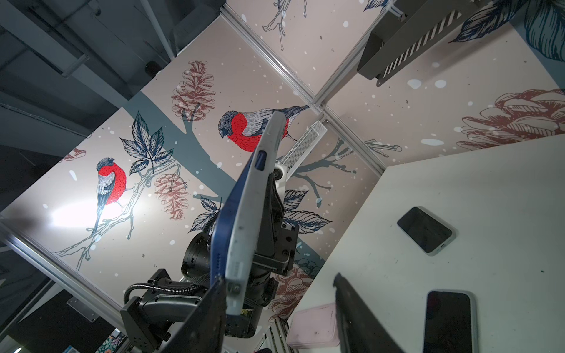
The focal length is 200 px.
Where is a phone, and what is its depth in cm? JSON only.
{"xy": [432, 236], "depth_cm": 46.8}
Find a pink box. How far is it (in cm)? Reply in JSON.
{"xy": [312, 332], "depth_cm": 54.0}
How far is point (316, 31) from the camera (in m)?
0.637
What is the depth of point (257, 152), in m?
0.130
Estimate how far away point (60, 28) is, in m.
2.053
